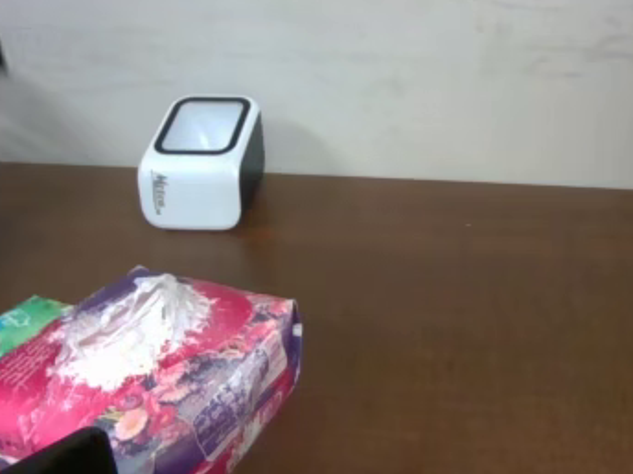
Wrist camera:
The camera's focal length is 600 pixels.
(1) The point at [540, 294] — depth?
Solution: Approx. 0.423 m.
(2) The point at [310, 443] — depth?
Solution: Approx. 0.321 m.
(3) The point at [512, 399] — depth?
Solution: Approx. 0.332 m.
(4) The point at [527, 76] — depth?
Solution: Approx. 0.556 m.
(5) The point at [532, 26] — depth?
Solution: Approx. 0.534 m.
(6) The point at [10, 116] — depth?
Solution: Approx. 0.721 m.
